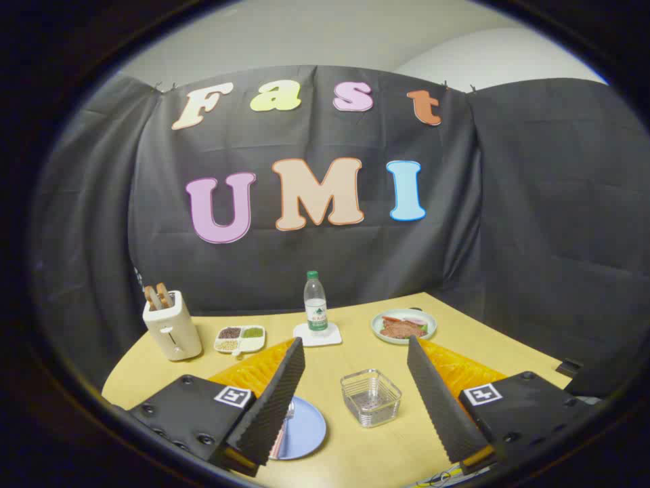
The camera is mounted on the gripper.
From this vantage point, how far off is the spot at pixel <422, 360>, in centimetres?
9.5 centimetres
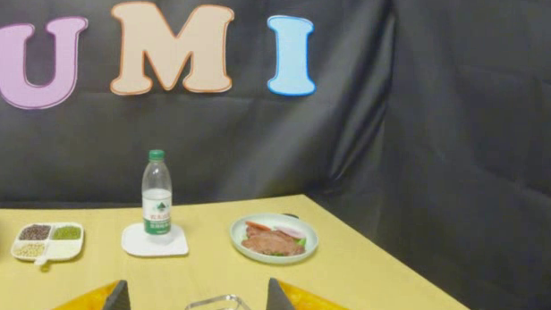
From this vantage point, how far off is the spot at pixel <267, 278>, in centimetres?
49.2 centimetres
